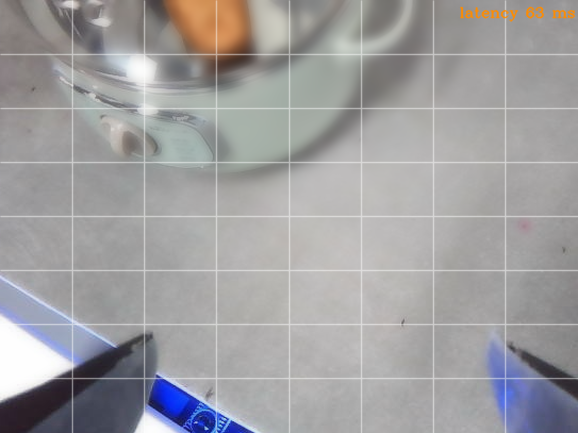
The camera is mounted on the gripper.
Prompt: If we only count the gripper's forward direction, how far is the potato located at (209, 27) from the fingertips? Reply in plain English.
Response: 25.3 cm or so.

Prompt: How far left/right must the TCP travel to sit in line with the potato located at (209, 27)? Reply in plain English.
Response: 8.4 cm to the left.

